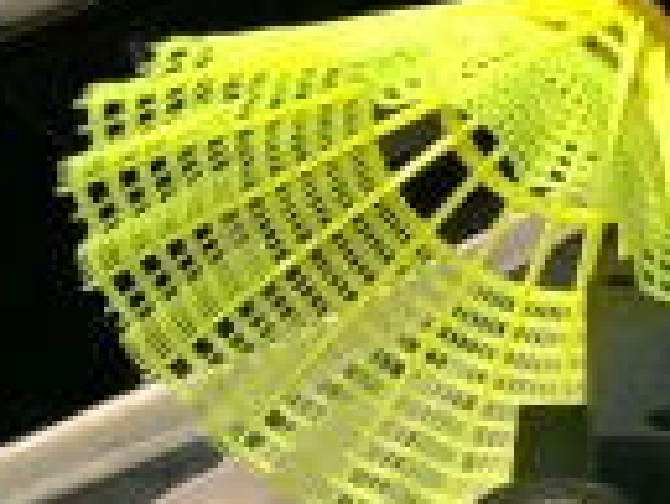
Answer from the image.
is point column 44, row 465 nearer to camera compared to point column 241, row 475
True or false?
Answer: true
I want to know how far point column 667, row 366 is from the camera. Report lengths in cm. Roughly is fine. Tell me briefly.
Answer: It's 9 cm away.
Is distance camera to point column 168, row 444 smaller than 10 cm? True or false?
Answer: false
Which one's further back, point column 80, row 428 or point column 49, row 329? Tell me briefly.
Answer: I think point column 49, row 329.
